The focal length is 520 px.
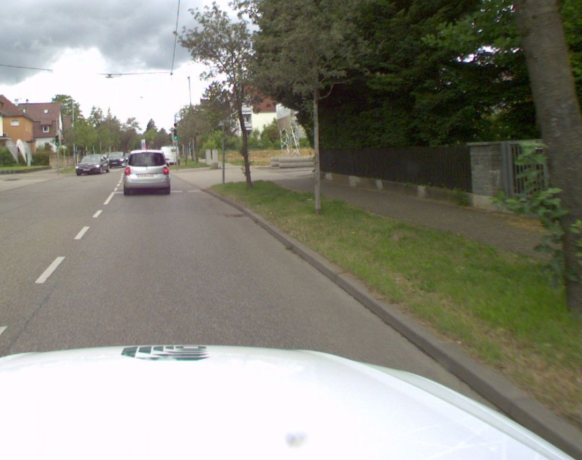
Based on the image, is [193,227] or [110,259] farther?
[193,227]

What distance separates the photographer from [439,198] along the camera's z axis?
40.7 feet

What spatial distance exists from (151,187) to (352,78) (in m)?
7.78

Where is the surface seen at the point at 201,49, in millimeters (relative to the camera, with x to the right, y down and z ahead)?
(-2739, -5539, 15550)

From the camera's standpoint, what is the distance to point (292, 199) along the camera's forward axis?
1294cm

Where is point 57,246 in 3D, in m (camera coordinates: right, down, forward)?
(-3.70, 0.32, 7.82)

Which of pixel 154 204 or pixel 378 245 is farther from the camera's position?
pixel 154 204

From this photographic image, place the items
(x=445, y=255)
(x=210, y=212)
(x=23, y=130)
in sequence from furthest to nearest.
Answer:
(x=23, y=130) → (x=210, y=212) → (x=445, y=255)

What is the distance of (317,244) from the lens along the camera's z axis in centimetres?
797

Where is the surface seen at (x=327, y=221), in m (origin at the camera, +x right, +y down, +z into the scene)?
(0.54, -0.18, 9.59)

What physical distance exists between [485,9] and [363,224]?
4902 mm

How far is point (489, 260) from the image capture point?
6255 millimetres

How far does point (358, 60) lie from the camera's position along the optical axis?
12.6 metres

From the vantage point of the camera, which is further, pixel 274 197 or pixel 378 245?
pixel 274 197

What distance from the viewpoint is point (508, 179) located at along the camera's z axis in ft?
34.1

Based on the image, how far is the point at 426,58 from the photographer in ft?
39.4

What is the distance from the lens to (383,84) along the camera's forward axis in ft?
41.1

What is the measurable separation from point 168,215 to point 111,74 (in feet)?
65.0

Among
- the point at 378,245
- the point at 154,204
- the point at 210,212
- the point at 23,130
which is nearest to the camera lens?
the point at 378,245

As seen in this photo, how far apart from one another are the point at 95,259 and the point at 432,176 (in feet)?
26.6

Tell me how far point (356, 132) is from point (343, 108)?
943 mm

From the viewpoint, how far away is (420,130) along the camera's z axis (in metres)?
13.1

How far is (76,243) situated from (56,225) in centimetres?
236
